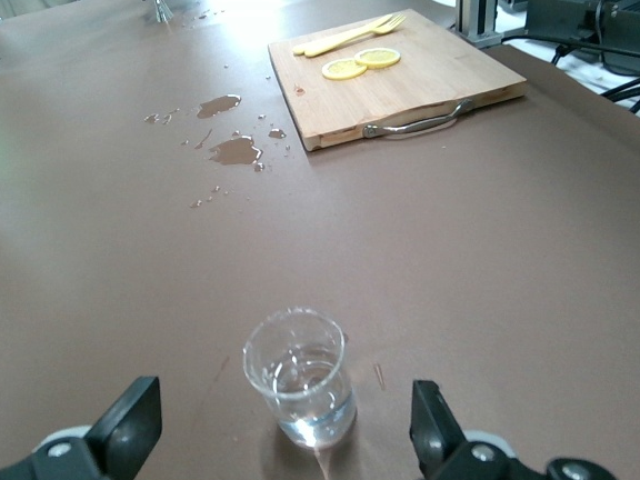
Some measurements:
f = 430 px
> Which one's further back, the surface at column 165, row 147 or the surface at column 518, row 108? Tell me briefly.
the surface at column 165, row 147
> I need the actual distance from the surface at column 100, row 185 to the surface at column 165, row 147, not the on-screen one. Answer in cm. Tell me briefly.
Around 8.6 centimetres, point to point.
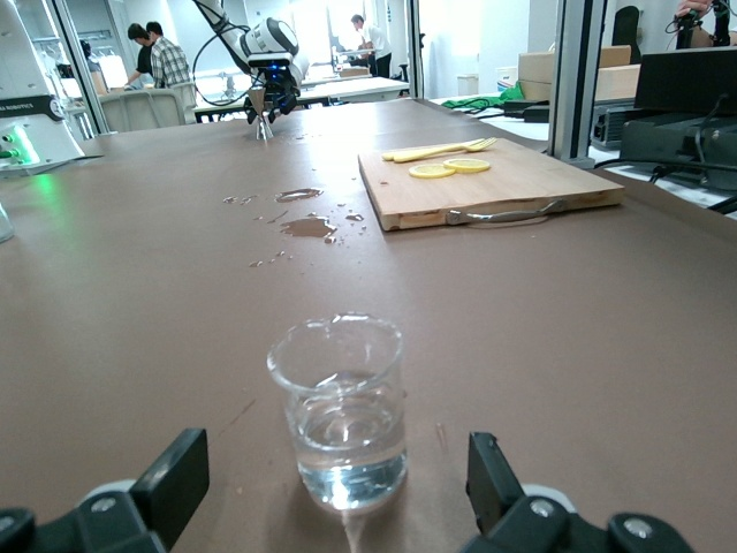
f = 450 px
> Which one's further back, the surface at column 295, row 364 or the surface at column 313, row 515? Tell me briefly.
the surface at column 295, row 364
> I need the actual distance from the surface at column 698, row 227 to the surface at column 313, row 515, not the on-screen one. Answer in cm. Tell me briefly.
Around 38.4 centimetres, point to point.
